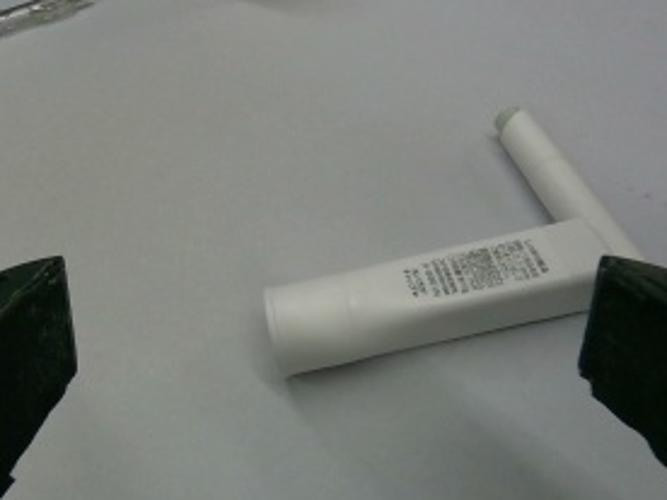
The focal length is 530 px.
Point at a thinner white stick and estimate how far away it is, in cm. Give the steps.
Pixel: (559, 175)
Opposite edges: (545, 205), (579, 178)
Size in pixels = √((579 - 545)² + (205 - 178)²) = 43 px
Actual size ≈ 1.3 cm
Depth = focal length × actual size / size in pixels = 530 × 1.3 / 43 = 16.0 cm
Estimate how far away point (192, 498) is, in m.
0.131
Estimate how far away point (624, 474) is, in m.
0.117
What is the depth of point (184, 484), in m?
0.134
